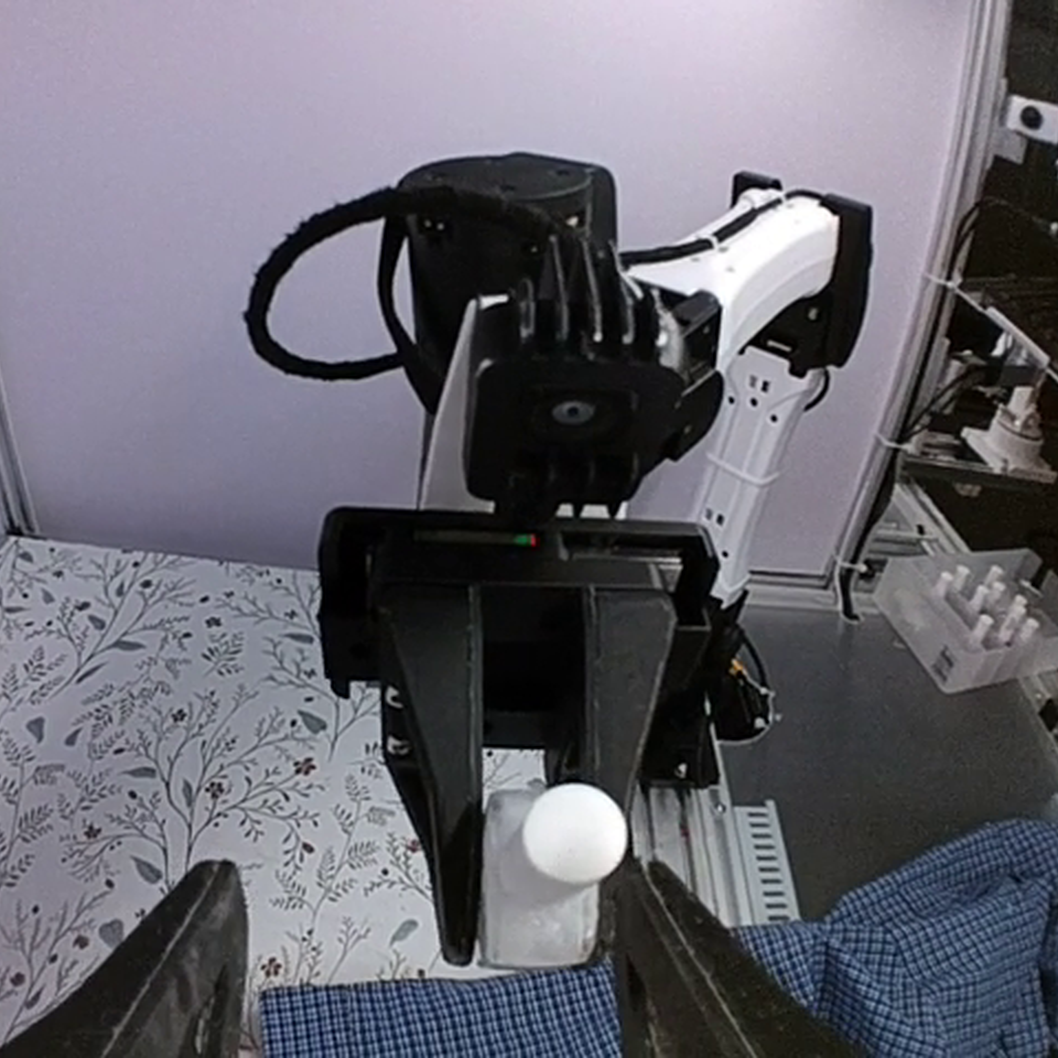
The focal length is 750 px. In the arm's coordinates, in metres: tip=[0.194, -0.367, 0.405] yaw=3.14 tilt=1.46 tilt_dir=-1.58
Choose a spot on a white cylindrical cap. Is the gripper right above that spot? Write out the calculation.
White cylindrical cap: pixel (574, 827)
Going straight down, the gripper lands: below the image
Error right in the image ≈ 0.021 m
Error up in the image ≈ 0.011 m
Image right, in the arm's axes = (cos(yaw), sin(yaw)) = (cos(3.14), sin(3.14)) = (-1.000, 0.002)
Image up, in the arm's axes = (-sin(yaw), cos(yaw)) = (-0.002, -1.000)
Move = error right × image right + error up × image up = 0.021 × (-1.000, 0.002) + 0.011 × (-0.002, -1.000) = (-0.021, -0.011) m
Target = tip + move = (0.194, -0.367) + (-0.021, -0.011) = (0.173, -0.378) m
Length of the move = √((-0.021)² + (-0.011)²) = 0.024 m
Lined up (within 0.02 m)? 0.024 ≥ 0.02, so no
